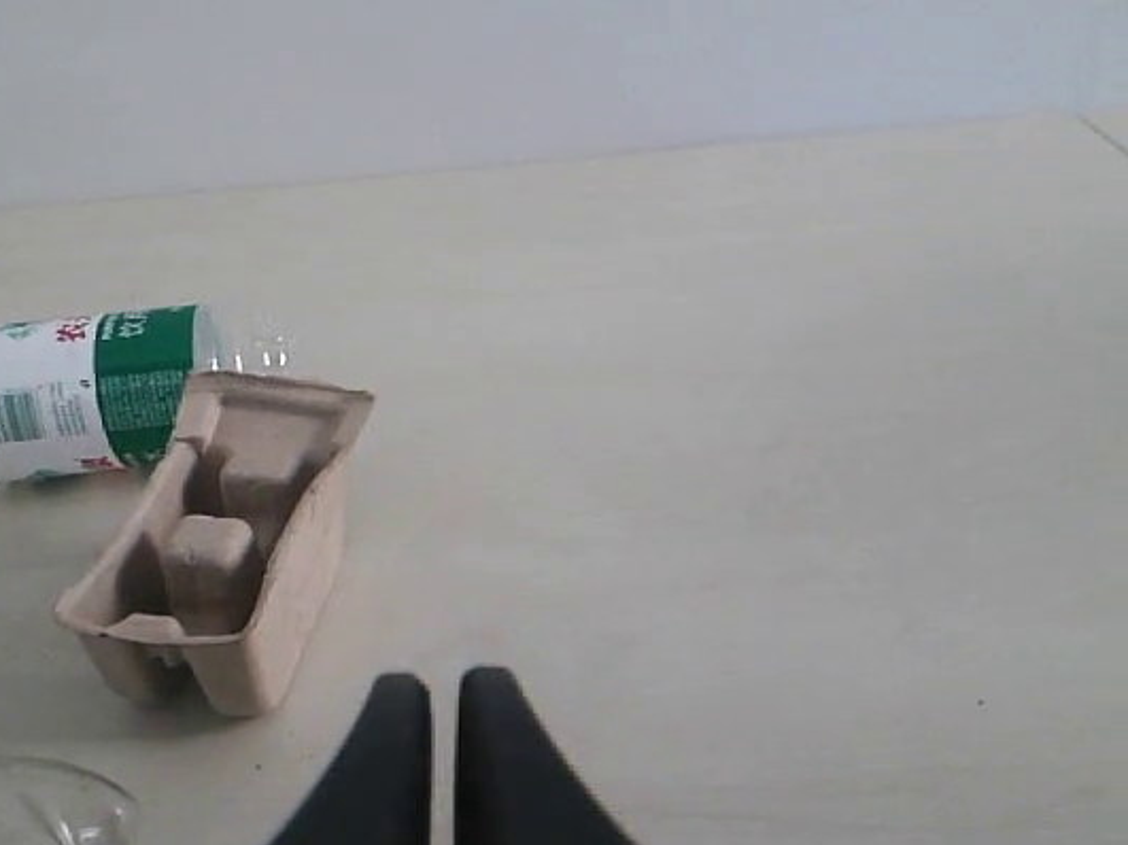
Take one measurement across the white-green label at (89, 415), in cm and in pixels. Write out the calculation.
Physical span ≈ 6.0 cm
Opposite edges: (80, 317), (95, 469)
Span in pixels = √((95 − 80)² + (469 − 317)²) = 153 px
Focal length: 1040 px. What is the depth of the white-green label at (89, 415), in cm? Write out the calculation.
Depth = focal length × physical span / span in pixels = 1040 × 6.0 / 153 = 40.8 cm
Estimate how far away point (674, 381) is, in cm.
45.4
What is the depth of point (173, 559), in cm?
32.6
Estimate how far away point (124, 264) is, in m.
0.590
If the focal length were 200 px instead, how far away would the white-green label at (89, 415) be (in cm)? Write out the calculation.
Depth = focal length × physical span / span in pixels = 200 × 6.0 / 153 = 7.8 cm
